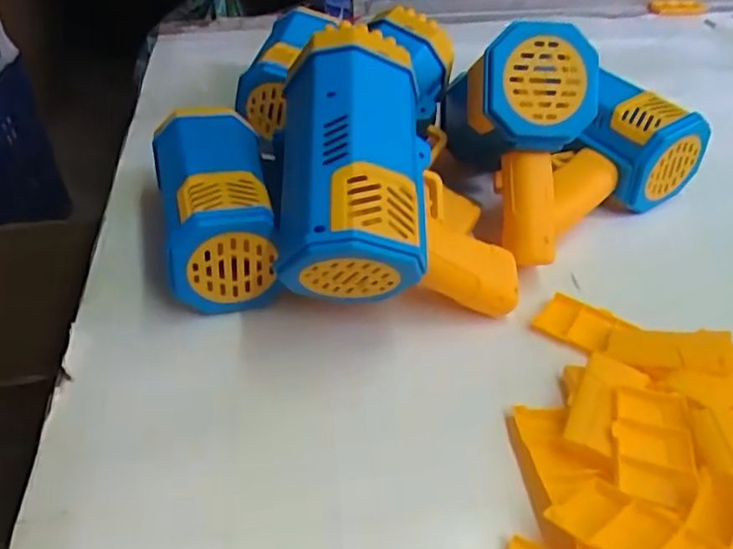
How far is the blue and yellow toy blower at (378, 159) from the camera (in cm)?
37.2
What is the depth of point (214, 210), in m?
0.372
